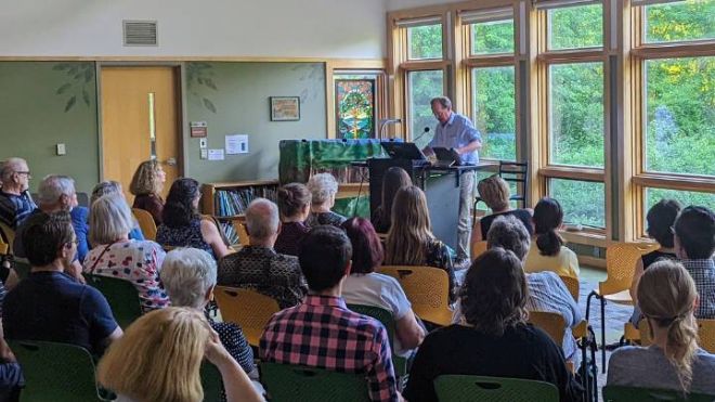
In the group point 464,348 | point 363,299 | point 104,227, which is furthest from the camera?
point 104,227

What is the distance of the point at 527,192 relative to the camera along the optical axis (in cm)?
1017

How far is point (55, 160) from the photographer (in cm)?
995

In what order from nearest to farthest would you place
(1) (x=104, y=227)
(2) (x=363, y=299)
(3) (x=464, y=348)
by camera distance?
(3) (x=464, y=348) < (2) (x=363, y=299) < (1) (x=104, y=227)

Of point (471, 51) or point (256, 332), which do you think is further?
point (471, 51)

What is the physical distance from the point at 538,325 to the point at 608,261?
1.95 m

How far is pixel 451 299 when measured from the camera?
500 cm

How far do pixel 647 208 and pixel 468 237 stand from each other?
68.6 inches

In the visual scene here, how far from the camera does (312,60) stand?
11.4 meters

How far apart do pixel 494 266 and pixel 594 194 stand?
6.65 metres

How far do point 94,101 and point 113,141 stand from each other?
487 millimetres

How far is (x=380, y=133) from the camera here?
11.9m

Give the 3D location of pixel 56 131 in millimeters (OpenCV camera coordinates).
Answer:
(-3089, -712, 9914)

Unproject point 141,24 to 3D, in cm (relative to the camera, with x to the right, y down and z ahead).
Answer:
(-231, -189, 1032)

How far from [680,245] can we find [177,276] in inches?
89.6

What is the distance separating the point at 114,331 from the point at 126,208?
134 centimetres

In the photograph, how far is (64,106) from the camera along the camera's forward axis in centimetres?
993

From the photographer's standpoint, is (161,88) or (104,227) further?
(161,88)

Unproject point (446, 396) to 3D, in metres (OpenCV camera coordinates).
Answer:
(0.27, 0.59, 2.90)

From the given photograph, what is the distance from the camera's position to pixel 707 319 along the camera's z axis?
412 cm

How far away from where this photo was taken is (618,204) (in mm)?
9188

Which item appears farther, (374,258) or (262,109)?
(262,109)

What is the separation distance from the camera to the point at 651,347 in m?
3.14
